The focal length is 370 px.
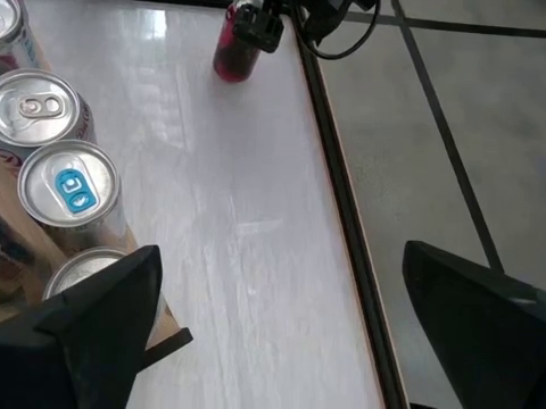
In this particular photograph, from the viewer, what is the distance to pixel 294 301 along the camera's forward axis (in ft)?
1.652

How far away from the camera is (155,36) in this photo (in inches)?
22.64

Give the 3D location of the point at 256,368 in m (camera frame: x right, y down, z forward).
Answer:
(-0.021, 0.204, 0.458)

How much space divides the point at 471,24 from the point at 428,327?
111.59 inches

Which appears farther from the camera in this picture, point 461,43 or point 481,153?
point 461,43

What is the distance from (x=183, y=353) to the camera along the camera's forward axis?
0.436m

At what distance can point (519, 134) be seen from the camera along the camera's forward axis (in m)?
2.153

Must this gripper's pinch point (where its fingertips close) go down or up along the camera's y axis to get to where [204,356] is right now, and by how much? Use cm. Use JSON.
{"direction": "down", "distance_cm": 16.7}

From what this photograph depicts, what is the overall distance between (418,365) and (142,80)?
4.751 feet

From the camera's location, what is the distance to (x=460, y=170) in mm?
1911

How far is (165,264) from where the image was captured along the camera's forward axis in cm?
46.4

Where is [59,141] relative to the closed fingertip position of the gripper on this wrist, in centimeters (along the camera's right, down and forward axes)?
(-12.1, -5.3, 8.7)

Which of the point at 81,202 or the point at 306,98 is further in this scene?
the point at 306,98

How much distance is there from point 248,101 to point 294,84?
95 millimetres

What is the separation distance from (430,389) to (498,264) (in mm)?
698

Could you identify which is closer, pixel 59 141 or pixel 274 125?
pixel 59 141

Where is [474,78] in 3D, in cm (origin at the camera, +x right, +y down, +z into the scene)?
(116.2, -72.7, 220.8)

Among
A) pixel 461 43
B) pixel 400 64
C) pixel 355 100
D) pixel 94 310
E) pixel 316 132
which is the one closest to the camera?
pixel 94 310

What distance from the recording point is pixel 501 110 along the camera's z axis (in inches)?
85.70

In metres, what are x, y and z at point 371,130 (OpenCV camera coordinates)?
(0.470, -0.359, 1.813)

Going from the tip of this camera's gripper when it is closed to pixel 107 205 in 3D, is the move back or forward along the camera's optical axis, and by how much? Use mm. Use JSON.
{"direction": "forward", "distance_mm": 86}

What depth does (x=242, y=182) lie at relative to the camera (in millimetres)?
538

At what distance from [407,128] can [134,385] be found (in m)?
1.800

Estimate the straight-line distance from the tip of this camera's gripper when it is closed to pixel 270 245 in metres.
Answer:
0.412

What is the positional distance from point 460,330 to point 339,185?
50.6 cm

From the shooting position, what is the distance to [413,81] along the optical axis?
2035 millimetres

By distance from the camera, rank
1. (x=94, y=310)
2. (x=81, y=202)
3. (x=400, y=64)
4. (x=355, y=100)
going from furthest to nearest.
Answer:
(x=400, y=64), (x=355, y=100), (x=81, y=202), (x=94, y=310)
